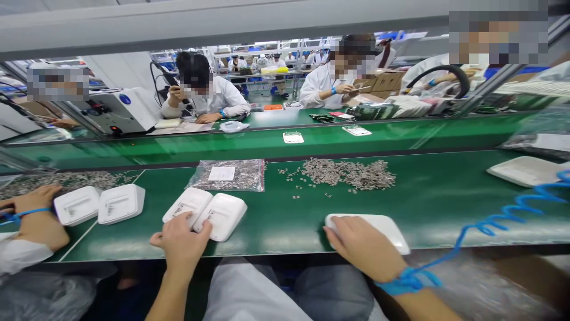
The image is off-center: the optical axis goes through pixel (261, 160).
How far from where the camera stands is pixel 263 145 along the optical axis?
138.9 cm

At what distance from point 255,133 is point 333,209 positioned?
3.389ft

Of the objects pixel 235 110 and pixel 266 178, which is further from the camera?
pixel 235 110

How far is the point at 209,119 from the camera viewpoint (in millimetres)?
929

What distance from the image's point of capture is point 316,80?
0.995 metres

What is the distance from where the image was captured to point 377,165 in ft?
1.492

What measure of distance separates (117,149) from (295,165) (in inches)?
45.05

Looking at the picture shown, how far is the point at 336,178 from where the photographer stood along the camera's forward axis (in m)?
0.456

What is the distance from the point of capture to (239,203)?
36.1cm

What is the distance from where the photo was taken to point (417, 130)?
917 millimetres

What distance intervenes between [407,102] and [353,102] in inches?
24.28

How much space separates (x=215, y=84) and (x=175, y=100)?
30.5 cm

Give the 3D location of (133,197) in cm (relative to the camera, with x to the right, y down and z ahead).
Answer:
(-37.9, 14.4, 41.6)

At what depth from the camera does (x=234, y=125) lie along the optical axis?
81.1 cm

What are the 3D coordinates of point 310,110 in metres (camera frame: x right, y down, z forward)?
(0.375, -0.508, 1.066)

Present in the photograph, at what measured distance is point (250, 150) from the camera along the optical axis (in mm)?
1398

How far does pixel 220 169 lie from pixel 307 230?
0.345 metres

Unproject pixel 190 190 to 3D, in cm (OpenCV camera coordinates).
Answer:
(-20.3, 11.4, 40.7)

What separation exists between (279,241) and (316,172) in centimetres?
29.3
